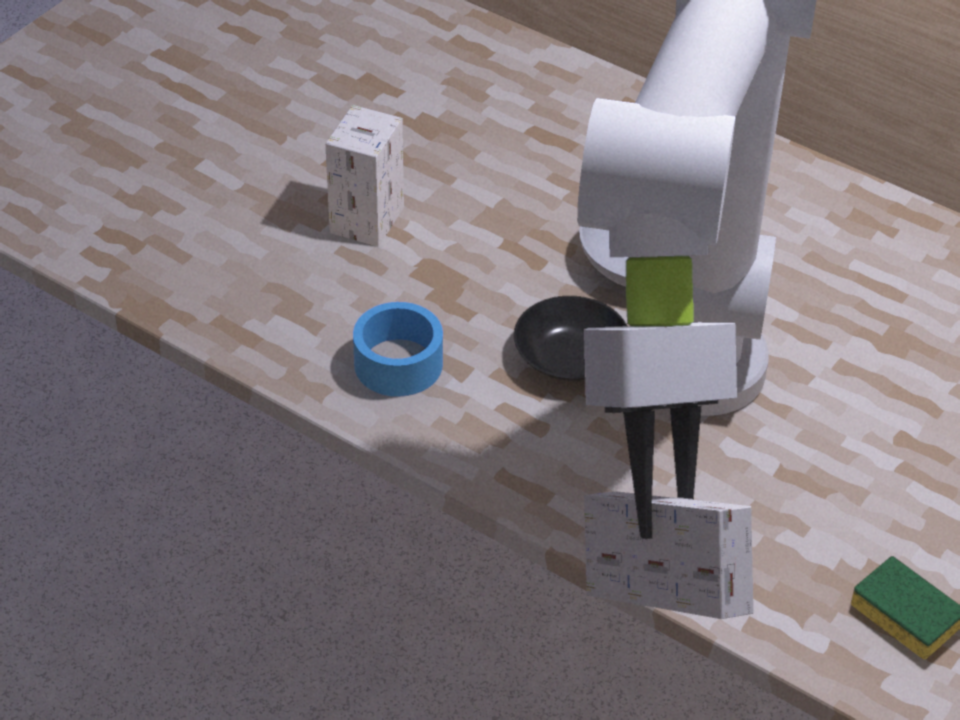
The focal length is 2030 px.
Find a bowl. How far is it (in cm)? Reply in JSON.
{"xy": [561, 334], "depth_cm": 222.9}
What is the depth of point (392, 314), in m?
2.197
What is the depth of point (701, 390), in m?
1.688
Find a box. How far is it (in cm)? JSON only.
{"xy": [676, 558], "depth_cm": 166.9}
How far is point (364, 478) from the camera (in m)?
3.172
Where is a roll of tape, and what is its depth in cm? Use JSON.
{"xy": [398, 328], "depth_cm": 221.4}
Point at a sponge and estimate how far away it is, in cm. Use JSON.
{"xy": [907, 607], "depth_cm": 194.5}
